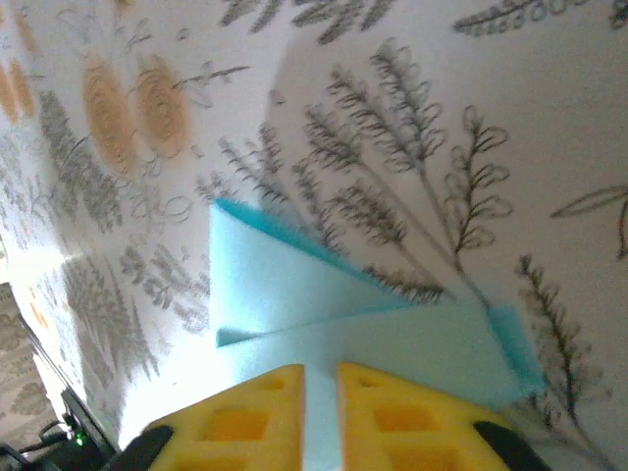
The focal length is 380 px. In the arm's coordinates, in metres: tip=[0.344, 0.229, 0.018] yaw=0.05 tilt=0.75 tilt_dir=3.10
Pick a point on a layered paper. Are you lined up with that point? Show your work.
Layered paper: pixel (294, 285)
Spot straight below the gripper: (331, 373)
Gap right in the picture ≈ -0.013 m
Gap up in the picture ≈ 0.021 m
Picture right, in the arm's axes = (cos(yaw), sin(yaw)) = (cos(0.05), sin(0.05)) = (0.999, 0.050)
Picture up, in the arm's axes = (-sin(yaw), cos(yaw)) = (-0.050, 0.999)
Move = gap right * picture right + gap up * picture up = -0.013 * (0.999, 0.050) + 0.021 * (-0.050, 0.999) = (-0.014, 0.020) m
Goal = tip + move = (0.344, 0.229) + (-0.014, 0.020) = (0.330, 0.249) m
Length of the move = sqrt((-0.014)^2 + 0.020^2) = 0.024 m
Lined up (within 0.02 m)? 0.024 >= 0.02, so no
